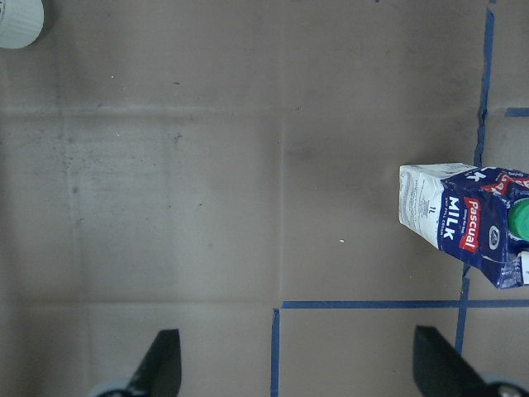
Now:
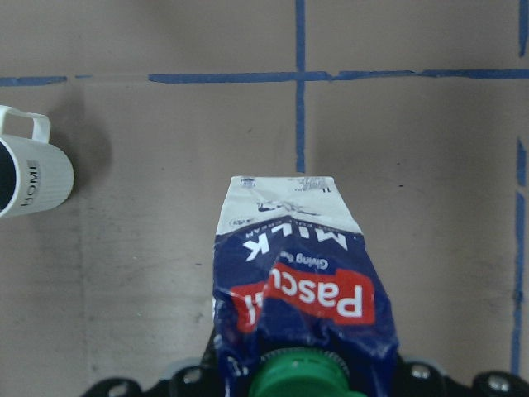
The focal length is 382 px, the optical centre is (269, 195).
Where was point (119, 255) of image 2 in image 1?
[97, 74]
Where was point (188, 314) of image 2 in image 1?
[169, 135]
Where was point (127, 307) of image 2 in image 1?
[108, 128]
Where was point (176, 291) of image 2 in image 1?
[156, 111]
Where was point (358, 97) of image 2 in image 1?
out of view
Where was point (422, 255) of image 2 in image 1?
[395, 73]
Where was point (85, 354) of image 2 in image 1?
[68, 177]
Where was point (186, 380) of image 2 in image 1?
on the gripper
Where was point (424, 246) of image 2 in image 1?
[396, 63]
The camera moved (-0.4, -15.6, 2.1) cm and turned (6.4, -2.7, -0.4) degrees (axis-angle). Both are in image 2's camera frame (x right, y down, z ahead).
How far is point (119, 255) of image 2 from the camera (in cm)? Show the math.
Same point in image 1: (97, 74)
Lens distortion: small
Without the rotation = (97, 74) rotated by (-6.4, 2.7, 0.4) degrees = (123, 120)
Shift in y = 120 - 255 = -135 px
Pixels from centre = 120 - 195 = -75 px
Depth = (focal length · move down - pixels from centre · move ahead) / shift = (382 · (-15.6) - (-75) · 2.1) / (-135) = (-5959.2 - (-157.5)) / (-135) = -5801.7 / (-135) = 43.0 cm
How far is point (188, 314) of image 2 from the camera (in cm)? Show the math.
Same point in image 1: (169, 135)
Lens distortion: small
Without the rotation = (169, 135) rotated by (-6.4, 2.7, 0.4) degrees = (189, 178)
Shift in y = 178 - 314 = -136 px
Pixels from centre = 178 - 195 = -17 px
Depth = (focal length · move down - pixels from centre · move ahead) / shift = (382 · (-15.6) - (-17) · 2.1) / (-136) = (-5959.2 - (-35.7)) / (-136) = -5923.5 / (-136) = 43.6 cm
